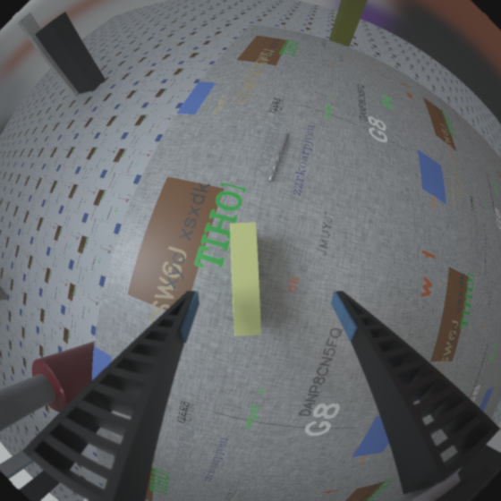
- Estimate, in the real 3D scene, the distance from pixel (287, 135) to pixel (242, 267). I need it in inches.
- 7in.
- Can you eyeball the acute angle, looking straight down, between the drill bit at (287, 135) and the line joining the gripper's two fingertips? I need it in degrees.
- 72°.
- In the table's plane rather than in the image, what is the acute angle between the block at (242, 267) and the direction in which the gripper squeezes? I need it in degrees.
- 87°.
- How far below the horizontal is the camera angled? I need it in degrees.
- 81°.
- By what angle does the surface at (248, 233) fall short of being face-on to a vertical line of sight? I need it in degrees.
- 0°.
